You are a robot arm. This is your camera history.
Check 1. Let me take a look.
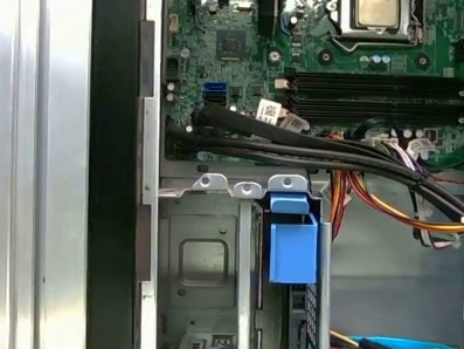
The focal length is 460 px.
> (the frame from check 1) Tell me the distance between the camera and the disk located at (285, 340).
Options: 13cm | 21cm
21cm
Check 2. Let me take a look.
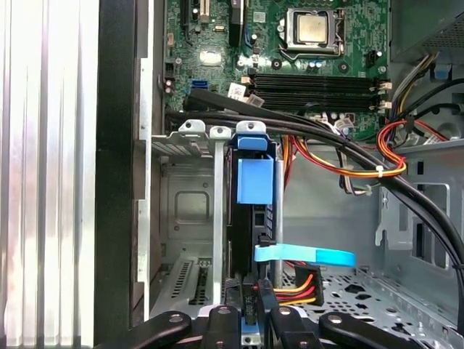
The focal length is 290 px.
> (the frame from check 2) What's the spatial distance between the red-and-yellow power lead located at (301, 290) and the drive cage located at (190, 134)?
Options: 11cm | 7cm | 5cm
11cm
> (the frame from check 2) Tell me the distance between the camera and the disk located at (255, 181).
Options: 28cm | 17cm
17cm
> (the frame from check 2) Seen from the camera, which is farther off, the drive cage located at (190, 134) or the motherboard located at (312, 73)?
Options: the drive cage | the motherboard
the motherboard
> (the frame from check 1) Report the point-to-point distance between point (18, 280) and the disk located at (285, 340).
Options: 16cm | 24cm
24cm
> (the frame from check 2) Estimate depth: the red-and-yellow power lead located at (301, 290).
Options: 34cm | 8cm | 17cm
17cm
